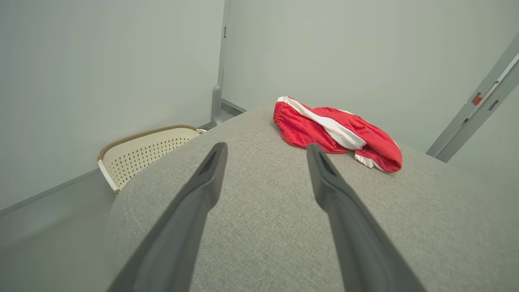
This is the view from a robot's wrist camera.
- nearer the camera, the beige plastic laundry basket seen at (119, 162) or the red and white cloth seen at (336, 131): the red and white cloth
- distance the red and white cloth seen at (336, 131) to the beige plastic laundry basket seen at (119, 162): 0.619m
